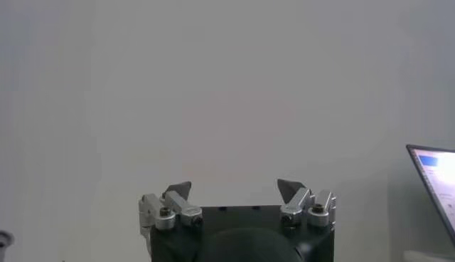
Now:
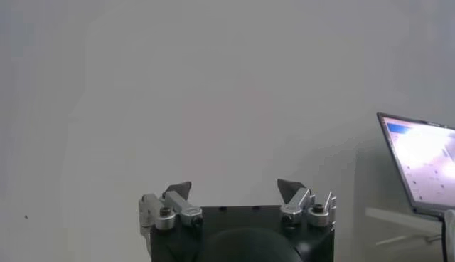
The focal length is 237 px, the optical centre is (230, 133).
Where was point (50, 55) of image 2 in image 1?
[86, 108]
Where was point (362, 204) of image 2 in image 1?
[399, 245]
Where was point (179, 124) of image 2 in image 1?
[202, 166]
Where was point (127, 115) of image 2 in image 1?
[153, 159]
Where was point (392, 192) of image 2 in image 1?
[435, 231]
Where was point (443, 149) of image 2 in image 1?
out of view
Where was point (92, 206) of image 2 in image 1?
[120, 249]
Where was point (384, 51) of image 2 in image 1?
[407, 80]
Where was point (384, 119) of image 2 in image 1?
[415, 151]
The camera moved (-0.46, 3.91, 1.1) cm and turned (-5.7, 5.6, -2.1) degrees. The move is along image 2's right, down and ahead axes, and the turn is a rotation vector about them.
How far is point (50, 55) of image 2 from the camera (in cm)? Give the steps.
In image 1: (86, 108)
Lens distortion: small
With the camera's turn undone = (86, 108) rotated by (5.7, -5.6, 2.1) degrees = (51, 75)
Shift in y = 75 - 55 = 20 px
Pixels from centre = 75 - 133 = -58 px
Depth = (focal length · move down - pixels from centre · move ahead) / shift = (237 · 3.91 - (-58) · 1.1) / 20 = (926.67 - (-63.8)) / 20 = 990.47 / 20 = 49.5 cm
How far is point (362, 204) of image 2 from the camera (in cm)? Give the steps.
In image 1: (399, 245)
Lens distortion: small
With the camera's turn undone = (399, 245) rotated by (5.7, -5.6, 2.1) degrees = (357, 217)
Shift in y = 217 - 204 = 13 px
Pixels from centre = 217 - 133 = 84 px
Depth = (focal length · move down - pixels from centre · move ahead) / shift = (237 · 3.91 - 84 · 1.1) / 13 = (926.67 - 92.4) / 13 = 834.27 / 13 = 64.2 cm
